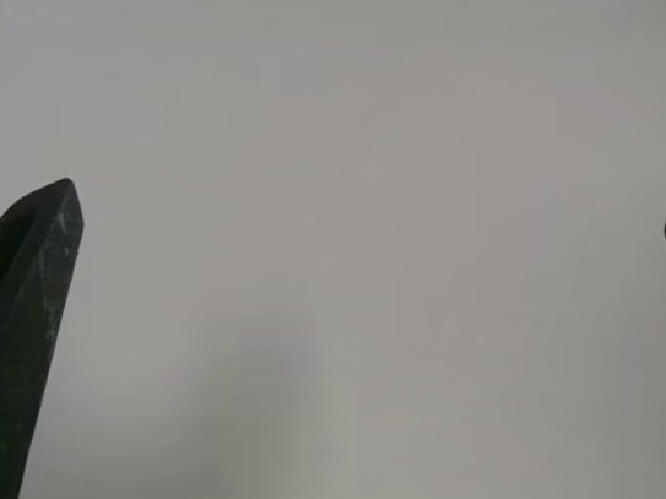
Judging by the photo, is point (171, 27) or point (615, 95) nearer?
point (615, 95)

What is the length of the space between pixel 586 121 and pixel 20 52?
25.4 cm

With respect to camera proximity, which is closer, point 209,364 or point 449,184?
point 209,364

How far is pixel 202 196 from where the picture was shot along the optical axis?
323mm

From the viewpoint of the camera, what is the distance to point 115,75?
35.1cm

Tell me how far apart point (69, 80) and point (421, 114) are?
0.521 ft

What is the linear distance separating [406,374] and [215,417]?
0.071 m

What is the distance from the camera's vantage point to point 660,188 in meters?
0.307

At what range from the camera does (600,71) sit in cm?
32.9

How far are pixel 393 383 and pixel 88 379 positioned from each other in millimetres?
114

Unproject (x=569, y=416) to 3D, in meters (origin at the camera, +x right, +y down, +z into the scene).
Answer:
(0.082, 0.058, 0.276)

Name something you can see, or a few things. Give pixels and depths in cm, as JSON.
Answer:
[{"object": "table", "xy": [269, 96], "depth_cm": 33.9}]

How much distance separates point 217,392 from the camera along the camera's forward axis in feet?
0.951

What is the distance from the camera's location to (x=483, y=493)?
0.880 feet

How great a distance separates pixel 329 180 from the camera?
12.62 inches

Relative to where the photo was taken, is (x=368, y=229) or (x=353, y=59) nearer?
(x=368, y=229)

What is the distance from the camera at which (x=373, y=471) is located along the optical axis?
274 mm

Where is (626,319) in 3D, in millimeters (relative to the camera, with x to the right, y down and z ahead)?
(106, 25, 288)
